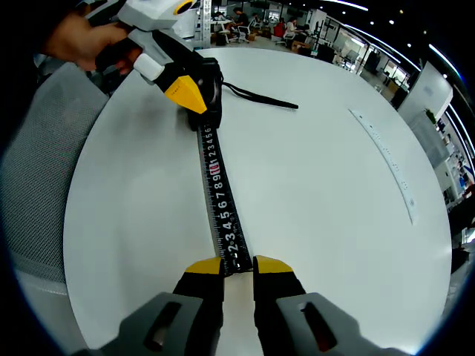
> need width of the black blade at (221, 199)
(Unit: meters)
Probably around 0.026 meters.
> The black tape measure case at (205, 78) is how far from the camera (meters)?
Roughly 0.145 meters from the viewpoint.
